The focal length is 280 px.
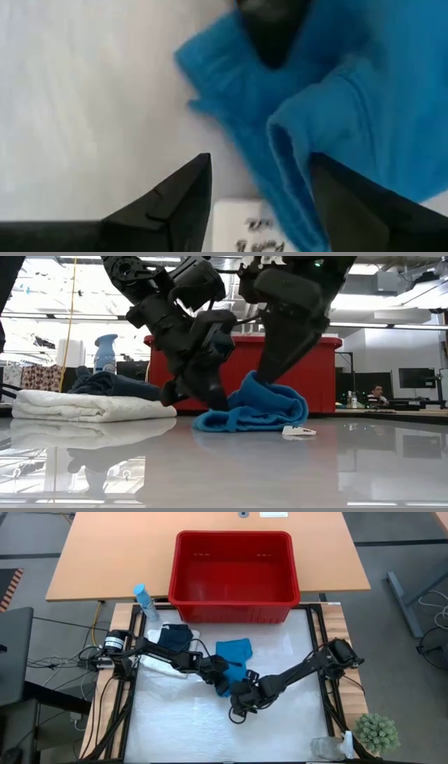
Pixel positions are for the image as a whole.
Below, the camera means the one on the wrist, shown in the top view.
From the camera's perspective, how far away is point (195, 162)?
0.094 m

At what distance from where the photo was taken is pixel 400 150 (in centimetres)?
13.2

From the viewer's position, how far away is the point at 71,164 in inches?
6.16

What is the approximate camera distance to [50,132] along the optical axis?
158 mm

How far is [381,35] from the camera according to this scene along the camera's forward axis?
0.437 ft

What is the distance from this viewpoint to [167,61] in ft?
0.546

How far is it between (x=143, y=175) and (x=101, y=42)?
0.271ft

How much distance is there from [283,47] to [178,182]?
0.278 feet

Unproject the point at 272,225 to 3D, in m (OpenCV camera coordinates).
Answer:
(0.027, 0.054, 0.151)

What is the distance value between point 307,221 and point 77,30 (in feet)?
0.542

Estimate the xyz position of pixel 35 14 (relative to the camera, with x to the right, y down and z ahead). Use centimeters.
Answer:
(-11.3, -6.7, 16.7)

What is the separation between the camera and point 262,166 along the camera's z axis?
14.0 cm

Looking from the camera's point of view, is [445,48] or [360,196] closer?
[360,196]

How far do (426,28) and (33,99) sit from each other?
0.219 m

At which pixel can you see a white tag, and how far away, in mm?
(254,234), 150 mm

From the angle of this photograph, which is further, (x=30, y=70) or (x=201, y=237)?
(x=30, y=70)

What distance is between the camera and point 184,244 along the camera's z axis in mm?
69

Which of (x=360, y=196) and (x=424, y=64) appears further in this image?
(x=424, y=64)
